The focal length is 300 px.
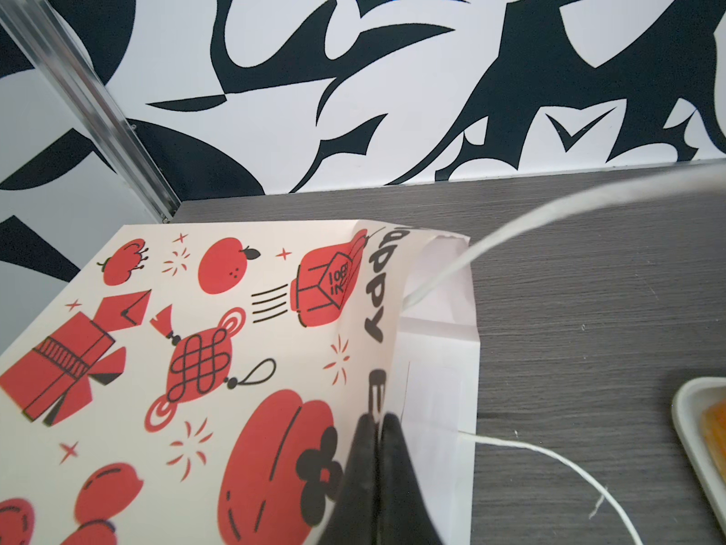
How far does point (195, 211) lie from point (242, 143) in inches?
4.50

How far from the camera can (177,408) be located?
0.500ft

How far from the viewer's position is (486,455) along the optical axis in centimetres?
22.0

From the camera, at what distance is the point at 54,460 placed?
147 millimetres

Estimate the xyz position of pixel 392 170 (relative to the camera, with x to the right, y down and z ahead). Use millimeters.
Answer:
(45, -141, 441)

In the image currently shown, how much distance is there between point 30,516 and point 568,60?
0.53m

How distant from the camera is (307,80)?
1.187ft

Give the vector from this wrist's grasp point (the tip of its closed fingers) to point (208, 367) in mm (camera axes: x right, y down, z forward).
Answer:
(-83, -2, 66)

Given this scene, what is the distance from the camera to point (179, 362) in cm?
16.6

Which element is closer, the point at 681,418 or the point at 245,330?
the point at 245,330

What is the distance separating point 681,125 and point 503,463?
0.47 meters

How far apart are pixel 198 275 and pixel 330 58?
284 mm

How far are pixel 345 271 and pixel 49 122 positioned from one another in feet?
1.35

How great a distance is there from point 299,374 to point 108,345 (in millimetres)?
118

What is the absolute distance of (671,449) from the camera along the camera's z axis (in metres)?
0.20

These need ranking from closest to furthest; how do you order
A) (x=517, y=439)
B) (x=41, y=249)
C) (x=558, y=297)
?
(x=517, y=439)
(x=558, y=297)
(x=41, y=249)

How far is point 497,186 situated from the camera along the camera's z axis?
1.303ft

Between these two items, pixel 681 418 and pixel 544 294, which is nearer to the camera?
pixel 681 418

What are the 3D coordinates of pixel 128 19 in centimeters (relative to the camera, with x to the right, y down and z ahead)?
(-25.0, -25.3, 32.5)

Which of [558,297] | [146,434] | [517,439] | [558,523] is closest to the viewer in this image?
[146,434]

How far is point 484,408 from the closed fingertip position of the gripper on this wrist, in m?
0.18

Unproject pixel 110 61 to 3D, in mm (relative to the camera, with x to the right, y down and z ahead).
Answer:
(-292, -229, 356)

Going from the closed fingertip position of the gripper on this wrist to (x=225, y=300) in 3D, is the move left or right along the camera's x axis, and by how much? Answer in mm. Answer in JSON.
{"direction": "left", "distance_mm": 83}

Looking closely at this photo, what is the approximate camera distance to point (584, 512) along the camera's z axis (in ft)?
0.64

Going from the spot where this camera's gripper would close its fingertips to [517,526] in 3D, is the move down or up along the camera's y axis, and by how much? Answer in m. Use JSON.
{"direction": "down", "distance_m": 0.104}

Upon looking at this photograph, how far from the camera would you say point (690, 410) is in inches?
8.16

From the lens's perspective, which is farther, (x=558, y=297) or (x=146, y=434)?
(x=558, y=297)
